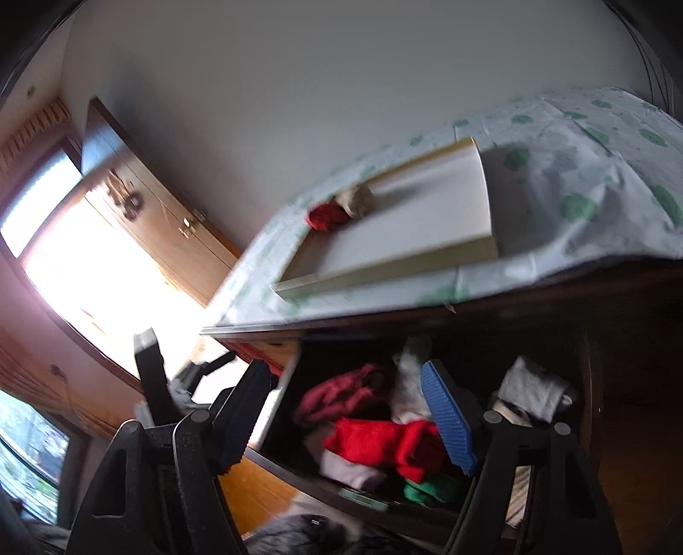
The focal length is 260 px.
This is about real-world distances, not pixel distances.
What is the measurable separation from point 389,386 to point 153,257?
1523 millimetres

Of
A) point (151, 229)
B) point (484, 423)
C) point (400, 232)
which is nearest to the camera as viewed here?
point (484, 423)

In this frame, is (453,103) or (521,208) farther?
(453,103)

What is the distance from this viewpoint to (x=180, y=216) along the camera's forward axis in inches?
39.13

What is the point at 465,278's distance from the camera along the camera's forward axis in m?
0.21

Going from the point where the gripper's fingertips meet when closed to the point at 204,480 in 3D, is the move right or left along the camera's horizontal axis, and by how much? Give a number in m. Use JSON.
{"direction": "left", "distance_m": 0.040}

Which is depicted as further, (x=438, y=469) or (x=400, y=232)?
(x=400, y=232)

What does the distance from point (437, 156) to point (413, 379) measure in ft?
1.11

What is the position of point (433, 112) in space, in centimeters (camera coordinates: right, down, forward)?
(22.6, -46.1, 52.6)

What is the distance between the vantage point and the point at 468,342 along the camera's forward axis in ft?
1.07

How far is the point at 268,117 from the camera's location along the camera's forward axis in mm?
655

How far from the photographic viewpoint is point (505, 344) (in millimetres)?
287

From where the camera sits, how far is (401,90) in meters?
0.50

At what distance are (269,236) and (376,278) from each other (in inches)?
20.80

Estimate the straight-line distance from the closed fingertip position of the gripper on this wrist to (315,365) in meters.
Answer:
0.29

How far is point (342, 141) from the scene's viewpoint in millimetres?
673

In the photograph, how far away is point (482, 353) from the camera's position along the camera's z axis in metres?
0.30

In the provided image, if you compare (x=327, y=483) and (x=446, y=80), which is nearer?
(x=327, y=483)

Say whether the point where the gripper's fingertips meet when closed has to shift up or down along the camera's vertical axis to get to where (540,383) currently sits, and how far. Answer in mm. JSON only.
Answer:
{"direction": "down", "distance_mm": 51}

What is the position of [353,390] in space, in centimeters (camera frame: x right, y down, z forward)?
(1.1, 12.4, 32.2)

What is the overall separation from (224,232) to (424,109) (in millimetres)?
990

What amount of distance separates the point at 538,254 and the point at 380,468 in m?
0.28

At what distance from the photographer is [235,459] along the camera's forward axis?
0.07m

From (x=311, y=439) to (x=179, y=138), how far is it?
1.12m

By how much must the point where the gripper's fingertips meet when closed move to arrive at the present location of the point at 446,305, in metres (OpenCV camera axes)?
(0.082, -0.027, 0.074)

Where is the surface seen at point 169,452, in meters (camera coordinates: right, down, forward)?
(-0.062, 0.057, 0.065)

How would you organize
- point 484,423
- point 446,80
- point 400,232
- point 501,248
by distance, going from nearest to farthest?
point 484,423
point 501,248
point 400,232
point 446,80
